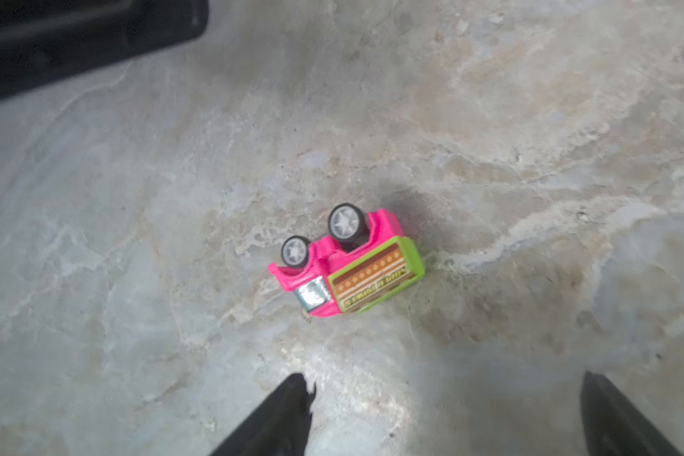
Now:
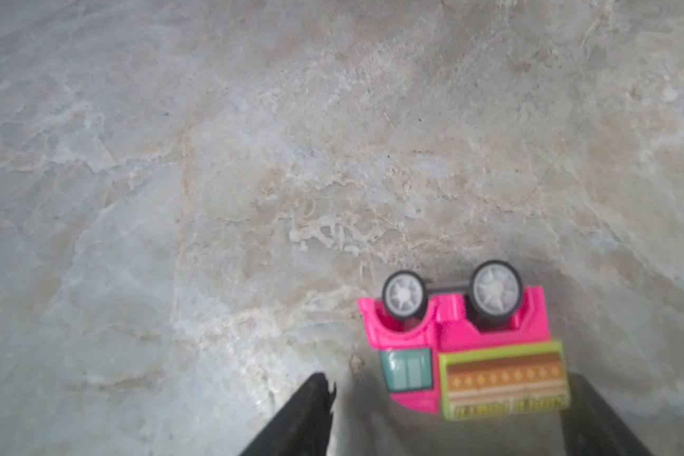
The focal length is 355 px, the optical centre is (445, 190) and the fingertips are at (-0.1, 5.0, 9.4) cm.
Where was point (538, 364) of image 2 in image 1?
[386, 255]
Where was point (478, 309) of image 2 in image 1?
[339, 239]
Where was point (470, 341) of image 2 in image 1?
[345, 261]
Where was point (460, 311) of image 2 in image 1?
[331, 245]
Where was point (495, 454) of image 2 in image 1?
[408, 325]
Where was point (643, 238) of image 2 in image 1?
[467, 143]
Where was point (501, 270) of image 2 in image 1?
[347, 209]
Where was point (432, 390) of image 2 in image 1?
[331, 300]
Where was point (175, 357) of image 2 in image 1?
[193, 361]
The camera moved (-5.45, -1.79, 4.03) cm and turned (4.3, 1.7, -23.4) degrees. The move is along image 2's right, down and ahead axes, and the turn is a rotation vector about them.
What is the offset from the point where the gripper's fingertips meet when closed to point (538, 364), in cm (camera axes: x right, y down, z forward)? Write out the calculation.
Same point in image 1: (386, 255)
Lens distortion: small
Without the rotation = (386, 255) rotated by (-4.3, -1.7, 23.4) degrees = (348, 251)
Shift in x = 348 - 538 = -190 px
Pixels from centre = 348 - 445 = -97 px
Depth = (focal length * move right - pixels from centre * move ahead) / shift = (355 * (-5.45) - (-97) * 4.03) / (-190) = (-1934.75 - (-390.91)) / (-190) = -1543.84 / (-190) = 8.1 cm
Right of the camera ≈ 2.1 cm
Down from the camera ≈ 3.7 cm
Offset = (right, down, depth) - fingertips = (2.1, 3.7, 8.1) - (-0.1, 5.0, 9.4) = (2.2, -1.3, -1.3) cm
Between the fingers? maybe
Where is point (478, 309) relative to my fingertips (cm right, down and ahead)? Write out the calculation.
Same point in image 1: (339, 239)
Lens distortion: small
Without the rotation = (339, 239) rotated by (-4.3, -1.7, 23.4) degrees = (310, 217)
Shift in x = 310 - 478 = -168 px
Pixels from centre = 310 - 445 = -135 px
Depth = (focal length * move right - pixels from centre * move ahead) / shift = (355 * (-5.45) - (-135) * 4.03) / (-168) = (-1934.75 - (-544.05)) / (-168) = -1390.7 / (-168) = 8.3 cm
Right of the camera ≈ 0.8 cm
Down from the camera ≈ 2.6 cm
Offset = (right, down, depth) - fingertips = (0.8, 2.6, 8.3) - (-0.1, 5.0, 9.4) = (0.9, -2.4, -1.1) cm
Between the fingers? no
